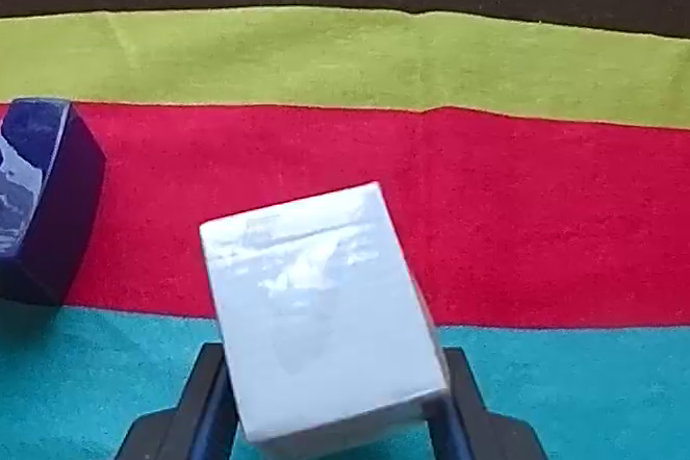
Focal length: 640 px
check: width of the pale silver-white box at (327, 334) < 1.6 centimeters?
nope
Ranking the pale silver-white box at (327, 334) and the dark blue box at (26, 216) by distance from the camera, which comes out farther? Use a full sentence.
Of the pale silver-white box at (327, 334) and the dark blue box at (26, 216), the one with the larger depth is the dark blue box.
